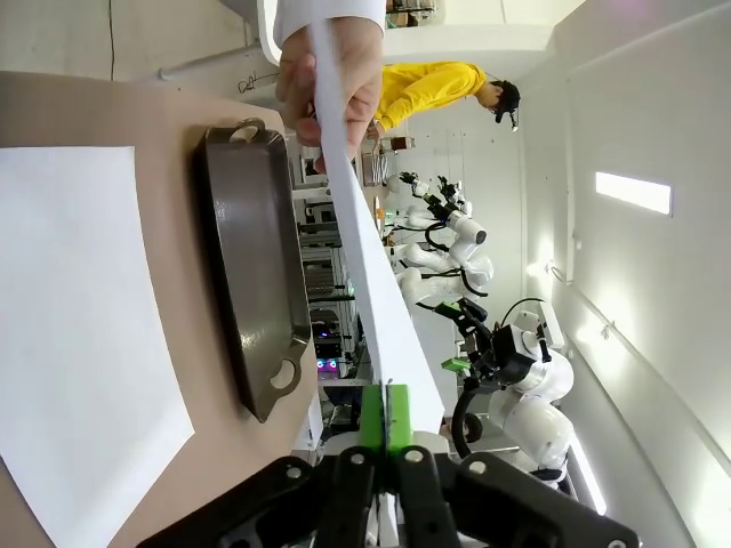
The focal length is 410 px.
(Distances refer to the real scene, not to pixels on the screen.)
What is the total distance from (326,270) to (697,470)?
2.66 meters

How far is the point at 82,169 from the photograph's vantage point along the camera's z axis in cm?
25.6

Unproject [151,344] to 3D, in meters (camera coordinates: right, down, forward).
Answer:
(-0.205, 0.048, 0.346)

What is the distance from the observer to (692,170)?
71.63 inches

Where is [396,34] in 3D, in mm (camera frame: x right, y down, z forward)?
(256, -2553, 3513)

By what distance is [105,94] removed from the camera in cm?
27.3

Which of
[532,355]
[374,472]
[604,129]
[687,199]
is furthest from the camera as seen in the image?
[604,129]

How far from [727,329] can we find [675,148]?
3.735 ft

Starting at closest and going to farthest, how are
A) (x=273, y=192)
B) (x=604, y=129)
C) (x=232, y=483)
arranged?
1. (x=232, y=483)
2. (x=273, y=192)
3. (x=604, y=129)

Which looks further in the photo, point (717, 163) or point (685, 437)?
point (685, 437)

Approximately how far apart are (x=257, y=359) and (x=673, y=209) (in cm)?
264.7

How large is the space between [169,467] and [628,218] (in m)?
3.23

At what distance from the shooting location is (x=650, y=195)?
2.31m

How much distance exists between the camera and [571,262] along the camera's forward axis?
375.8 centimetres

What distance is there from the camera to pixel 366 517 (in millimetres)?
81

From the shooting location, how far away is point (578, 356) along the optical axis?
369.9 cm

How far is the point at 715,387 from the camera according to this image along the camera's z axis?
172.3 cm

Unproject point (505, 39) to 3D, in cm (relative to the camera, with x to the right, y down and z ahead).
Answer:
(132.4, -250.2, 337.4)

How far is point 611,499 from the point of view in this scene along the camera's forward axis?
2844 millimetres

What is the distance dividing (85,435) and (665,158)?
296.7 centimetres

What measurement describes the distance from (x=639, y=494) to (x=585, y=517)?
347.2cm

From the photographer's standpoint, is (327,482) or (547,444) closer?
(327,482)
